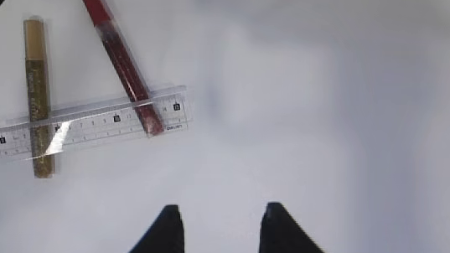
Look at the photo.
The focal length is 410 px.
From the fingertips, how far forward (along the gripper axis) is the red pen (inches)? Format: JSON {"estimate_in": 8.9}
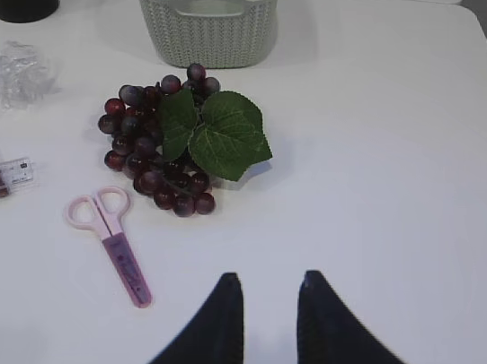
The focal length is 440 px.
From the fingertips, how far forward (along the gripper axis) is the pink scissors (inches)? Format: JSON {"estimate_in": 9.2}
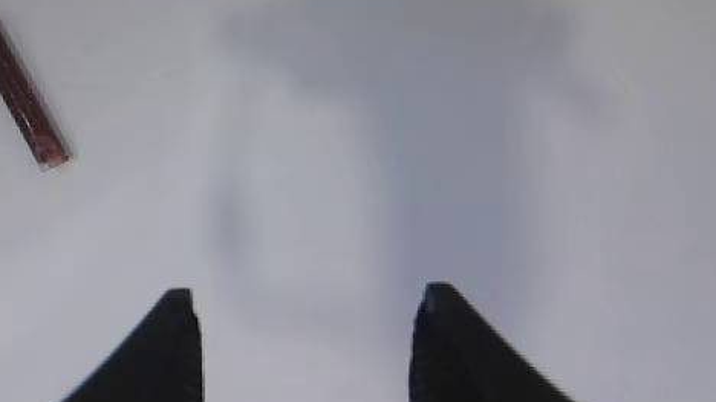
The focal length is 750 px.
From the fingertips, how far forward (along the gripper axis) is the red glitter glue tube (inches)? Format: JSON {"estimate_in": 10.2}
